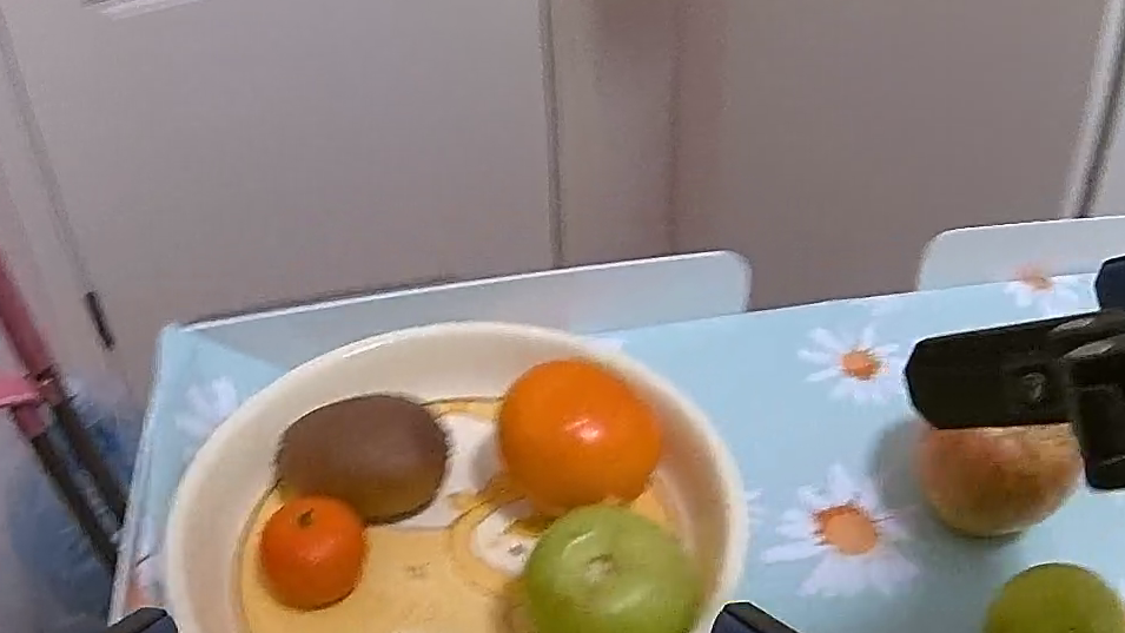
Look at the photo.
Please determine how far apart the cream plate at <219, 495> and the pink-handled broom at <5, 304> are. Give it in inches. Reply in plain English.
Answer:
Measured point to point, the cream plate at <219, 495> and the pink-handled broom at <5, 304> are 9.3 in apart.
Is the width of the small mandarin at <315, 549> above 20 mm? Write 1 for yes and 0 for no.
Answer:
1
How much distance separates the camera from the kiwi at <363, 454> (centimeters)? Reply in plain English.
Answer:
In this image, the depth of the kiwi at <363, 454> is roughly 31.8 cm.
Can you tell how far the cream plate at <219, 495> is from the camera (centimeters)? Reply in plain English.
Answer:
In camera coordinates, the cream plate at <219, 495> has a depth of 32.4 cm.
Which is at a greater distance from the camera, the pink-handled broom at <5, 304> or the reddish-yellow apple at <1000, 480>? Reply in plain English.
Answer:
In this photo, of the pink-handled broom at <5, 304> and the reddish-yellow apple at <1000, 480>, the more distant one is the pink-handled broom.
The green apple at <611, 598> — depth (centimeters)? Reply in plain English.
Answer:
From the lens, the green apple at <611, 598> is about 24.6 cm away.
